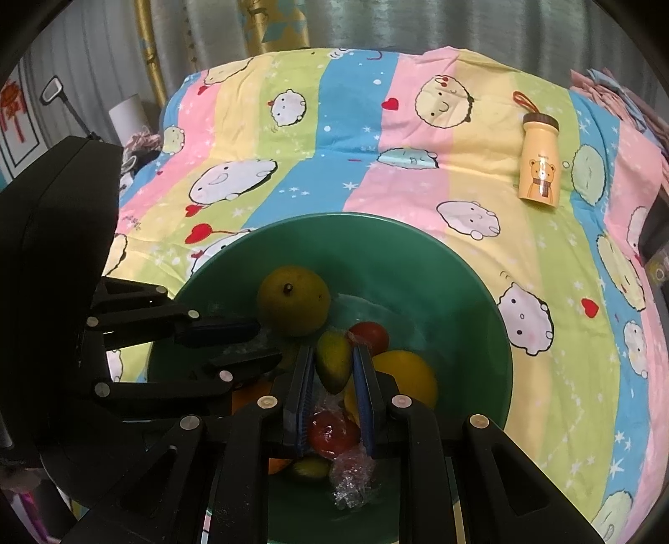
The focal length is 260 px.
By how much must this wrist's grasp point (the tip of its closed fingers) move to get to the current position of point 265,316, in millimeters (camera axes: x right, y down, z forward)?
(-49, -15, 50)

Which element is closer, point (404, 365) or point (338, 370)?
point (338, 370)

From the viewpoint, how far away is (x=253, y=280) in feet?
0.650

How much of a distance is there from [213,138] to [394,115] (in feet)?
1.284

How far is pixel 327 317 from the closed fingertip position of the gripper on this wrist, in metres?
0.079

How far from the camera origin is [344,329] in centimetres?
20.3

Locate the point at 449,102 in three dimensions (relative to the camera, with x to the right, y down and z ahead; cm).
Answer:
(18.2, -28.4, 29.4)

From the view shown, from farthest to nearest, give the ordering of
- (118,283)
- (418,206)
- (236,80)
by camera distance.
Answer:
(236,80)
(418,206)
(118,283)

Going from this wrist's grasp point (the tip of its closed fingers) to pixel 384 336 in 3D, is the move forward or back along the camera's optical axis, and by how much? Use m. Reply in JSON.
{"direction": "forward", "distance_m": 0.050}

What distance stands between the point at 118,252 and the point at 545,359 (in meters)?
0.582

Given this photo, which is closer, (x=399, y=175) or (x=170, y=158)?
(x=399, y=175)

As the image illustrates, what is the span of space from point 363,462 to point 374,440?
0.072m

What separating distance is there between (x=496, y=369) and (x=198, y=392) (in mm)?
144

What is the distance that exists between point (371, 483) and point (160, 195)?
55.4 cm

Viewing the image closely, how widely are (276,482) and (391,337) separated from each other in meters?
0.135

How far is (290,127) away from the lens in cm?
41.9

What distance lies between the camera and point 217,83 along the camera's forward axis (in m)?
0.404

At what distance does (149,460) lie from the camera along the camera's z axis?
1.76 inches

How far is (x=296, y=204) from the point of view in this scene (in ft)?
1.063

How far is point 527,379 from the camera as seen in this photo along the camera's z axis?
0.509ft

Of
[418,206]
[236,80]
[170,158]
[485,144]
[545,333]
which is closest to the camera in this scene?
[545,333]

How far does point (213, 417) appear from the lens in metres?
0.073

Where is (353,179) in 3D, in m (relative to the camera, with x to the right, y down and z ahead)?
(0.030, -0.152, 0.345)

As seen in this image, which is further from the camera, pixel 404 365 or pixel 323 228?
pixel 323 228

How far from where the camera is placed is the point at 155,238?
32.5 cm

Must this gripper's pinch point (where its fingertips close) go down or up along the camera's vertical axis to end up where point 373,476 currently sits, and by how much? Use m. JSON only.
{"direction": "down", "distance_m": 0.065}

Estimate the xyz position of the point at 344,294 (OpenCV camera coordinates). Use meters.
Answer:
(0.010, 0.007, 0.213)
